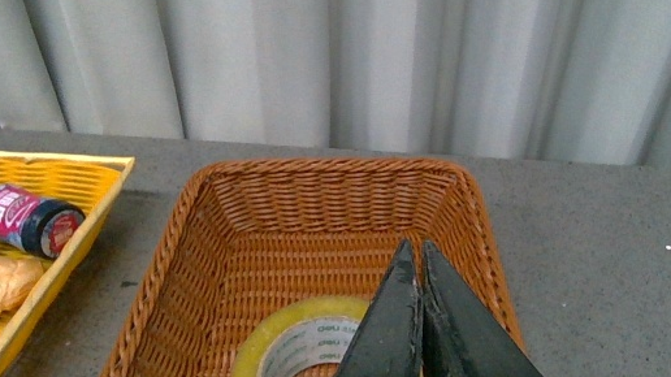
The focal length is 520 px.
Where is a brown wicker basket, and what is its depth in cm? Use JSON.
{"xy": [265, 234], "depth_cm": 45.9}
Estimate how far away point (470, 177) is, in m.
0.440
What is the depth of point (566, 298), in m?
0.423
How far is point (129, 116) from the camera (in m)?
0.600
